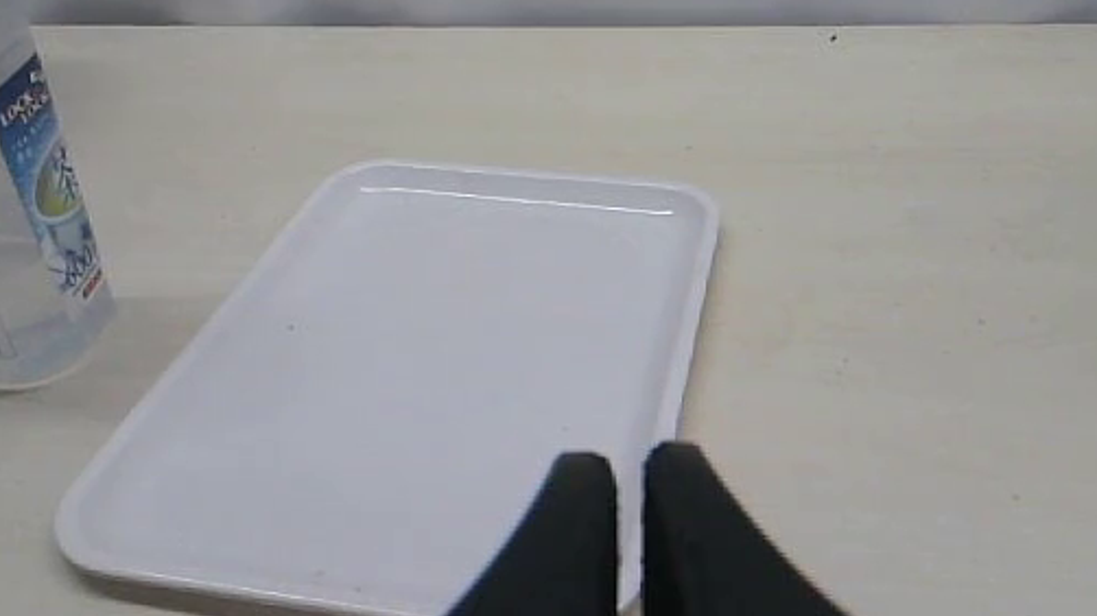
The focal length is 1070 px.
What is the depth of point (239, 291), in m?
0.46
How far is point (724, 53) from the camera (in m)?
0.67
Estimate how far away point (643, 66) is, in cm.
66.2
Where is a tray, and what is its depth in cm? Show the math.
Location: (444, 328)
Edge pixels: (185, 349), (675, 426)
Size in pixels = √((675 − 185)² + (426 − 349)²) = 496 px
Actual size ≈ 19.9 cm
Distance from the camera = focal length × actual size ÷ size in pixels = 1070 × 19.9 ÷ 496 = 42.9 cm
